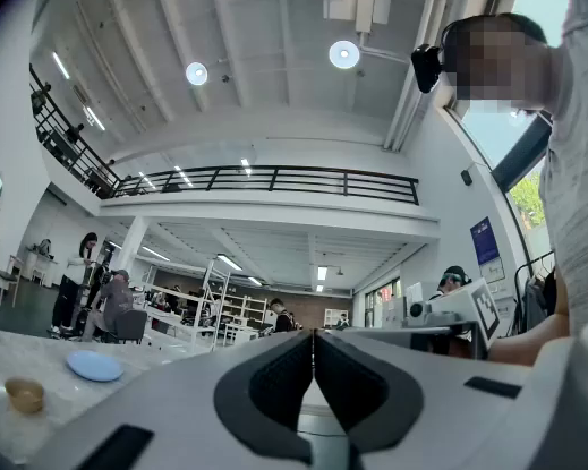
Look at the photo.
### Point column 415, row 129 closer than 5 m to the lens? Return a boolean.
True

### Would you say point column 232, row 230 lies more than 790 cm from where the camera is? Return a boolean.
False

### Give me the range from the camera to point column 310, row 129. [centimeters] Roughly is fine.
375 cm, roughly.

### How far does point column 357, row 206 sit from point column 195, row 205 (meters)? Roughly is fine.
They're about 2.59 m apart.

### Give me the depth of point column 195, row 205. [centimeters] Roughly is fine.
About 273 cm from the camera.

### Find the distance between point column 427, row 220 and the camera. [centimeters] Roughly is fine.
It's roughly 214 cm from the lens.

